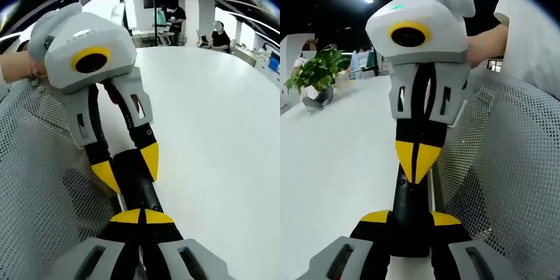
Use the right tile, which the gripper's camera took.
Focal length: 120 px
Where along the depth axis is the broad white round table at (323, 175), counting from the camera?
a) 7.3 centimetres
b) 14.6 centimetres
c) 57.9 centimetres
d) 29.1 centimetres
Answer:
b)
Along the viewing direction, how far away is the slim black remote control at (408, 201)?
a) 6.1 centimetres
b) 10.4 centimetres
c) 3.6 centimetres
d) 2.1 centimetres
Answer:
b)
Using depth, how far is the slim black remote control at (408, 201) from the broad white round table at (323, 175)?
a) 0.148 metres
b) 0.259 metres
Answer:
a)
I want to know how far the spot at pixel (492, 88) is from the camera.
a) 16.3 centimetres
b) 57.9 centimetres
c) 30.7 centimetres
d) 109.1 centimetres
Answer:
a)
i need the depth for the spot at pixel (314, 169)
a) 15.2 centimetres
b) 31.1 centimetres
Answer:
a)
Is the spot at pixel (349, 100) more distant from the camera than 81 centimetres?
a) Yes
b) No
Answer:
b)
